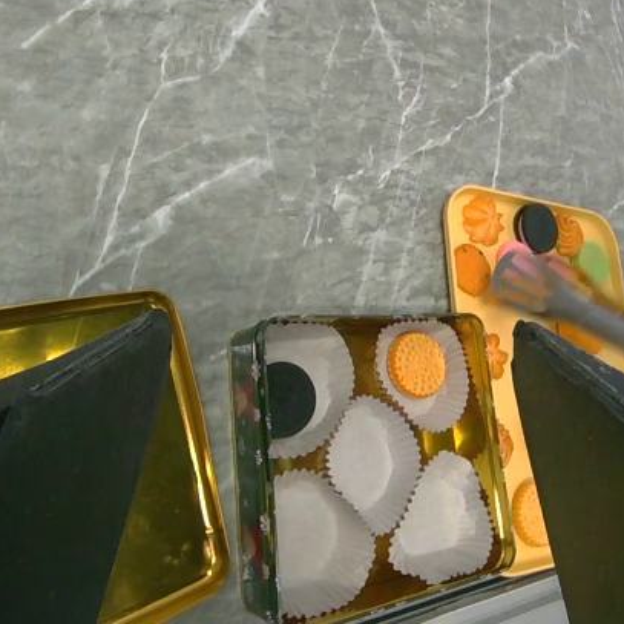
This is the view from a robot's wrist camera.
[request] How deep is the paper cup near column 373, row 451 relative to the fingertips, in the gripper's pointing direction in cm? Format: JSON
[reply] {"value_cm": 7}
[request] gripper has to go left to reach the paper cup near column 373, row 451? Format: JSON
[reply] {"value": false}
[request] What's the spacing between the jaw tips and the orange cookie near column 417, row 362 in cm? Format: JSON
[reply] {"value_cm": 29}
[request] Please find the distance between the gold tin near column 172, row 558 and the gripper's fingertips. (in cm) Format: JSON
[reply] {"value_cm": 26}
